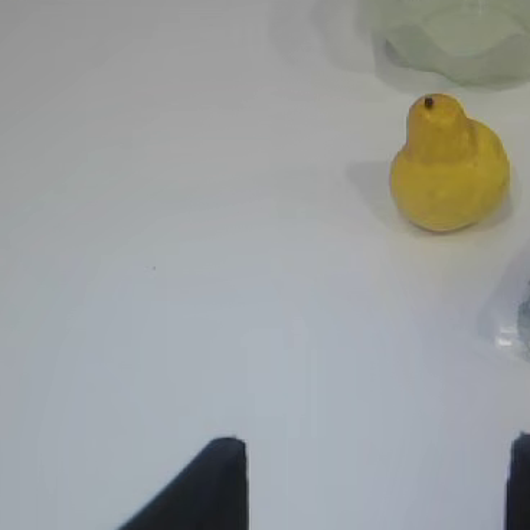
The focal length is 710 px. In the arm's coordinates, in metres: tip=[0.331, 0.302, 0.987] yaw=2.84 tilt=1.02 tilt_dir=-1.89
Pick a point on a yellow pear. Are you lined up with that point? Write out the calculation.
Yellow pear: pixel (451, 169)
Going straight down, the gripper lands: below the image
Offset right in the image: about 0.052 m
Offset up in the image: about 0.267 m
Image right, in the arm's axes = (cos(yaw), sin(yaw)) = (cos(2.84), sin(2.84)) = (-0.955, 0.297)
Image up, in the arm's axes = (-sin(yaw), cos(yaw)) = (-0.297, -0.955)
Move = offset right * image right + offset up * image up = 0.052 * (-0.955, 0.297) + 0.267 * (-0.297, -0.955) = (-0.129, -0.240) m
Target = tip + move = (0.331, 0.302) + (-0.129, -0.240) = (0.202, 0.062) m
Distance to move = sqrt((-0.129)^2 + (-0.240)^2) = 0.272 m
Lined up (within 0.02 m)? 0.272 >= 0.02, so no
